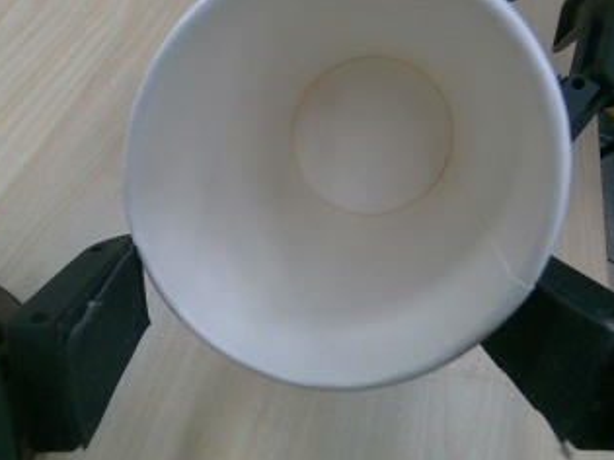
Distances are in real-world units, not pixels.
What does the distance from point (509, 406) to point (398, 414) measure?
5.1cm

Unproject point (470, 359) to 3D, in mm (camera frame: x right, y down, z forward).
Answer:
(72, 57, 195)

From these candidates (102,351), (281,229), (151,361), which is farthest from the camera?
(151,361)

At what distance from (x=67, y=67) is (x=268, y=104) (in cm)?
17.4

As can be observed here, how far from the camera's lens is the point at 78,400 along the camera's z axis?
0.209ft

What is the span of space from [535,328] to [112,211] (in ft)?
0.56

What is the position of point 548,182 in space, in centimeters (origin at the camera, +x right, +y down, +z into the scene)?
(3.5, -0.7, 6.5)

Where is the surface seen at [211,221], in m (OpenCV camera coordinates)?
(-0.022, -0.002, 0.095)

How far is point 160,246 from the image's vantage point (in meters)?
0.08

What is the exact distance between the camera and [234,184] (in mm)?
100

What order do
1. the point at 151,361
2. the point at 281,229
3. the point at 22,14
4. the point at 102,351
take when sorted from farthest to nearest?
the point at 22,14 > the point at 151,361 > the point at 281,229 > the point at 102,351

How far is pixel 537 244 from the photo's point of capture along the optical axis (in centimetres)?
6.7

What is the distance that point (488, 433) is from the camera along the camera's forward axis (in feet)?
0.59

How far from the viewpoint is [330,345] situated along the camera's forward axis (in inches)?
3.23

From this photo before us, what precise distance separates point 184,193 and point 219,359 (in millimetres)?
99

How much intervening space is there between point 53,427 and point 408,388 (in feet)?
0.49

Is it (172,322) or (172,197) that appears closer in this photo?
(172,197)

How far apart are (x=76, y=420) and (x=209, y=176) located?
0.181 ft

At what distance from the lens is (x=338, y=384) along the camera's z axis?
0.08m

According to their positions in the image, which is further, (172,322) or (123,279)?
(172,322)

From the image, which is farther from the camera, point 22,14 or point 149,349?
point 22,14

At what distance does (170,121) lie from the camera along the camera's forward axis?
84 mm

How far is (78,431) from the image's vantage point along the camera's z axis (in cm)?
6.4
